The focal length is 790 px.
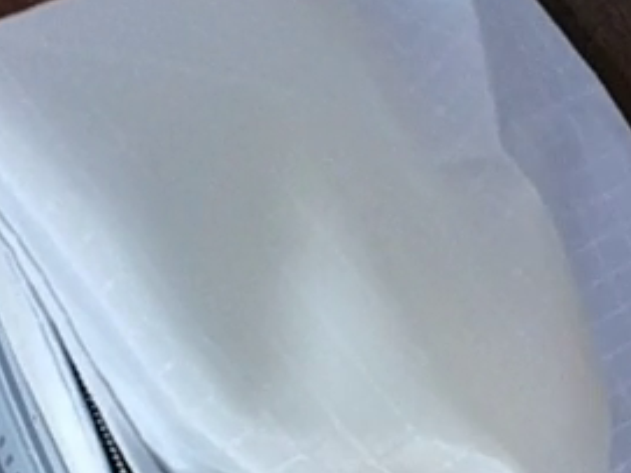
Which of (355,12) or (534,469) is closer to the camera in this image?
(534,469)

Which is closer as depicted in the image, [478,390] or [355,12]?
[478,390]

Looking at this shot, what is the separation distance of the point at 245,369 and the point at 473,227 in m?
0.029

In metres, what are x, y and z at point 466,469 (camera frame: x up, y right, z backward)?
(-0.024, 0.015, -0.077)

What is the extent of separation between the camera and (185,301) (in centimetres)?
8.1

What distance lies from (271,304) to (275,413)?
1.1 cm

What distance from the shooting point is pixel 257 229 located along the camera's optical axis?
8.3cm

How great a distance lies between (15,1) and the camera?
0.315 meters

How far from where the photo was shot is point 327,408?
0.080m

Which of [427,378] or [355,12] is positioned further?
[355,12]

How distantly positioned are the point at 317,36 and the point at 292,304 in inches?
1.36

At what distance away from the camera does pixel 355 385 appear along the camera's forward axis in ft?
0.260

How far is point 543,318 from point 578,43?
7.9cm

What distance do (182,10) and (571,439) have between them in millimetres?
67

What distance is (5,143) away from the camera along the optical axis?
8.5 centimetres

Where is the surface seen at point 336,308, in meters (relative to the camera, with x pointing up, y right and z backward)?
(-0.007, 0.002, -0.081)

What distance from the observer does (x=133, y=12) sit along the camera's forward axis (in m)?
0.092

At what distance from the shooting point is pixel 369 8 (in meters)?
0.102

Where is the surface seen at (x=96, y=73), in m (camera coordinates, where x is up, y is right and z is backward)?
(0.019, -0.025, -0.087)

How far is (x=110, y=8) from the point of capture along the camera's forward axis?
91 millimetres

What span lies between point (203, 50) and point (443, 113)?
2.9 centimetres
